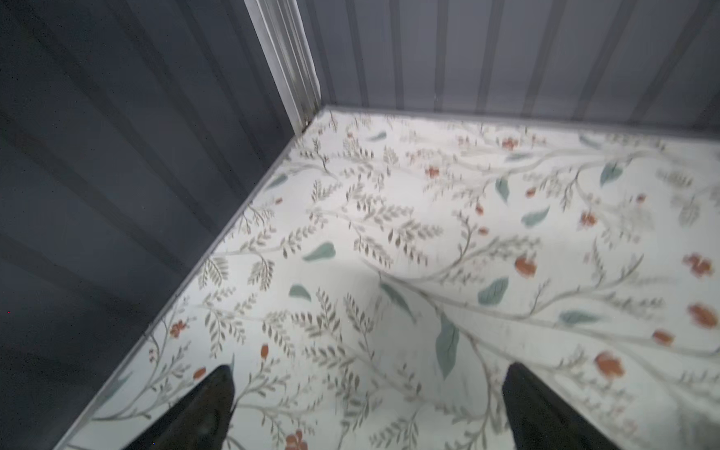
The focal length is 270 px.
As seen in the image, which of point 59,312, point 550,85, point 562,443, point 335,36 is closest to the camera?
point 562,443

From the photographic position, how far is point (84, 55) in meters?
0.22

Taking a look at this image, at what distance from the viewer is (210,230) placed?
35.1 cm

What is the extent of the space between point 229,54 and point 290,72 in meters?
0.10

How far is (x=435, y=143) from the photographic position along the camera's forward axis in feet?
1.05

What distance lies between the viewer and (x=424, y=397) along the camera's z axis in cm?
17.7

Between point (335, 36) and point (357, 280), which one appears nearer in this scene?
point (357, 280)

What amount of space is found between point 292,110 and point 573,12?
36.7 cm

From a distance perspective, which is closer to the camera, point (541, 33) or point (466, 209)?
point (466, 209)

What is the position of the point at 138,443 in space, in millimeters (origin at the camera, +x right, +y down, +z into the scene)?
(-51, 47, 66)

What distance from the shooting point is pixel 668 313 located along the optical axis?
0.18 meters

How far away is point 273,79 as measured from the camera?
0.40m

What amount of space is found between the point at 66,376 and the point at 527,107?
0.54 m

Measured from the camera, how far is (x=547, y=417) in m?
0.07

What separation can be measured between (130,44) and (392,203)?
26.5 centimetres

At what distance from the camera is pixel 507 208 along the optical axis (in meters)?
0.25

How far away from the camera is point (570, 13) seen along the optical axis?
0.867 feet

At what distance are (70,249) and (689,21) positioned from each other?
0.57 m

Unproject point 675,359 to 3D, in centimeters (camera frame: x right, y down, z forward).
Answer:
(19.5, 7.8, 16.4)

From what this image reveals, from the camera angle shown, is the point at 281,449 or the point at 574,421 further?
the point at 281,449

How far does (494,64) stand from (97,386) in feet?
1.71

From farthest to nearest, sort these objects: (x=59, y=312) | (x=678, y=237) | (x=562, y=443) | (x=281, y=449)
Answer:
(x=59, y=312) → (x=678, y=237) → (x=281, y=449) → (x=562, y=443)

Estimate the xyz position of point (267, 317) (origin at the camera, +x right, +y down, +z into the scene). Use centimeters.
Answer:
(-7.6, 7.1, 23.0)
